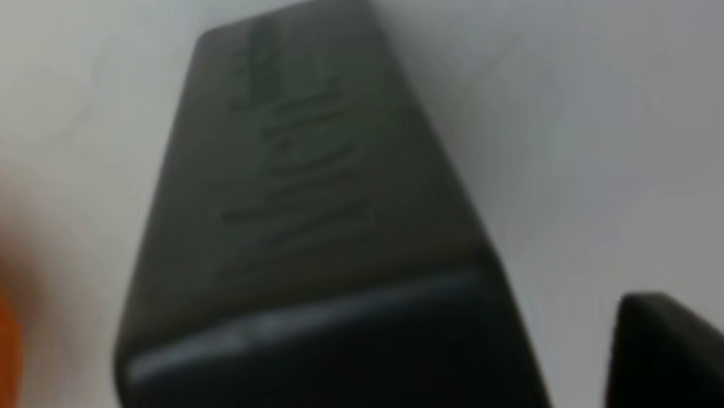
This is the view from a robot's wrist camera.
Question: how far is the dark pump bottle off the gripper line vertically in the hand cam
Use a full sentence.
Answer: In the gripper frame, the dark pump bottle's up/down displacement from the approach line is 31 millimeters up.

